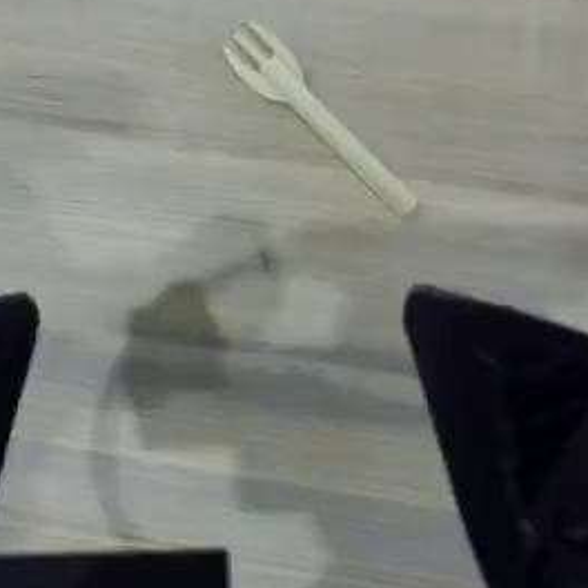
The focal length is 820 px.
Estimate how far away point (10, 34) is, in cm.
37.7
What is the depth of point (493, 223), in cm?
36.7
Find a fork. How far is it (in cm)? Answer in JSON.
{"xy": [261, 59], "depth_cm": 36.7}
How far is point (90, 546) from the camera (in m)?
0.373
